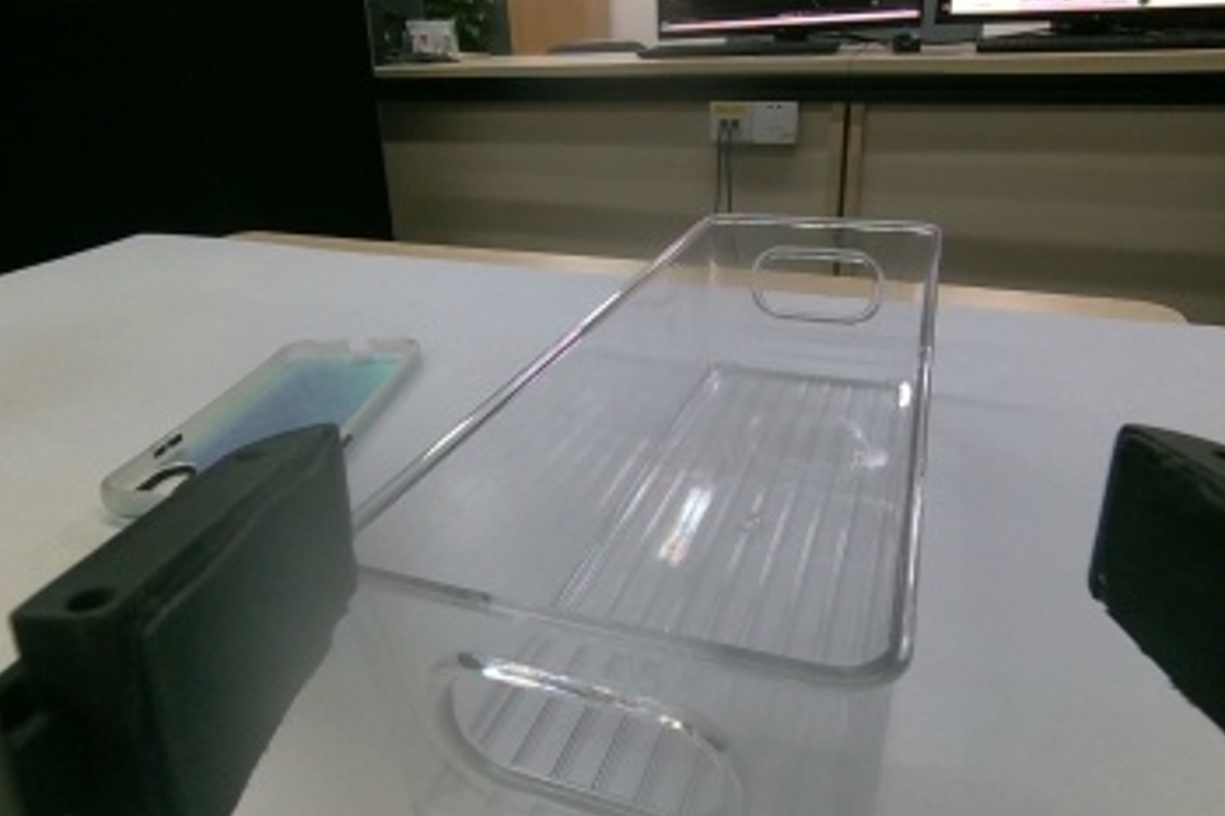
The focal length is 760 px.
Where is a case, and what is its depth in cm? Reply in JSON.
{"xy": [267, 415], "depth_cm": 33.9}
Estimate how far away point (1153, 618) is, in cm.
7.7
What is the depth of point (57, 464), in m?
0.31
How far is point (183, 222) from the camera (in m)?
1.39
